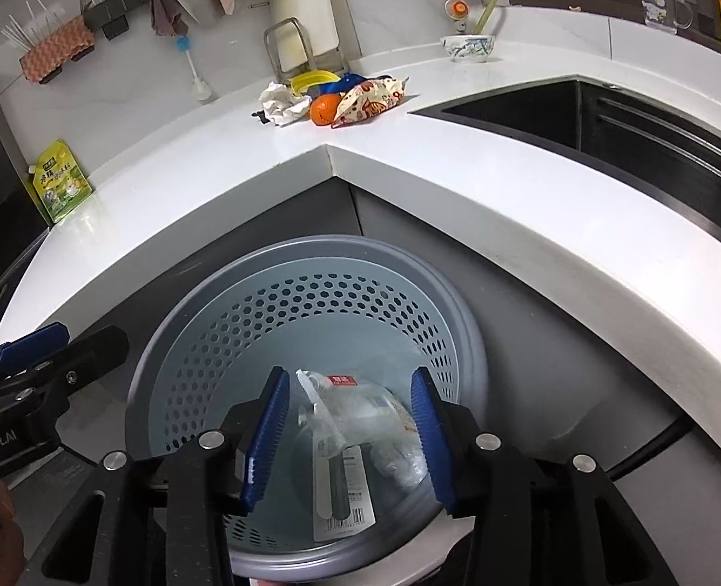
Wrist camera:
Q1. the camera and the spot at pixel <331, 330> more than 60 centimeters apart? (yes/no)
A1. no

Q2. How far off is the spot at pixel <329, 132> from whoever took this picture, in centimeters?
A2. 30.7 centimeters

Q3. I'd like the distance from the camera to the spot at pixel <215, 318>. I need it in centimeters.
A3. 29.6 centimeters

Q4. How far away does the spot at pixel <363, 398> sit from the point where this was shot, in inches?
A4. 12.9 inches

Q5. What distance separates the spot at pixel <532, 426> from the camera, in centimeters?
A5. 23.3 centimeters

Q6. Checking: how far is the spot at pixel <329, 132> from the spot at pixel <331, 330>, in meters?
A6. 0.206 meters

